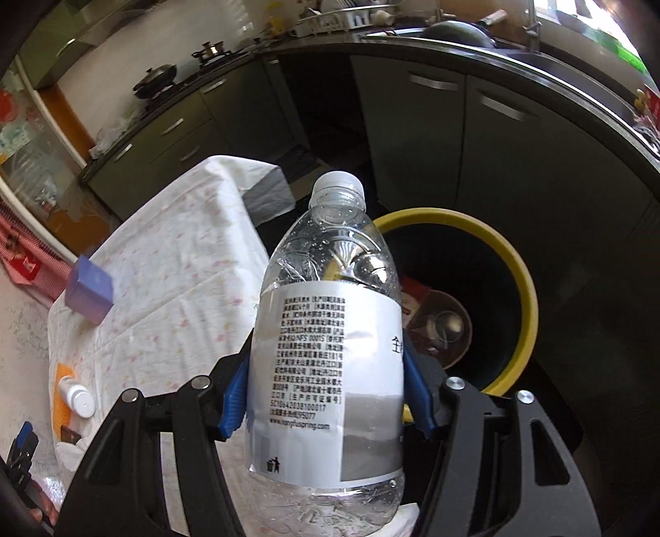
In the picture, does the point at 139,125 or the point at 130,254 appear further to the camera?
the point at 139,125

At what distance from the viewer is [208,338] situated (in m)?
0.215

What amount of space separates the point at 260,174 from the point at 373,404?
1.537 feet

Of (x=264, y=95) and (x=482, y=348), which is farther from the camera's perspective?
(x=264, y=95)

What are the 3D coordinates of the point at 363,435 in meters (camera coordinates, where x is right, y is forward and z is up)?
(0.011, 0.064, -0.049)

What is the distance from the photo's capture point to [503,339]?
23.0 centimetres

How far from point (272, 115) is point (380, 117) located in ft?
3.250

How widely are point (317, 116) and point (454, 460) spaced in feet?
4.123

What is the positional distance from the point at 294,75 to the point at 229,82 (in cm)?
46.4

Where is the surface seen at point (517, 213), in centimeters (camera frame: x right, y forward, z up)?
(41.6, 42.9, 12.4)

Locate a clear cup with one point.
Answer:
(441, 331)

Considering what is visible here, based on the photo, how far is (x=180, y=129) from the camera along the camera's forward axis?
1111 millimetres

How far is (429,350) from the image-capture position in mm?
312

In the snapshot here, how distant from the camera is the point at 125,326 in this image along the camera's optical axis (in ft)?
0.841

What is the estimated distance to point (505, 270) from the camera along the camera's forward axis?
234 mm

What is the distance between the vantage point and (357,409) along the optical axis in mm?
67

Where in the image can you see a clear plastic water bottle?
(326, 364)

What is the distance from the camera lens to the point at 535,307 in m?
0.188

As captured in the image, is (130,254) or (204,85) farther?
(204,85)
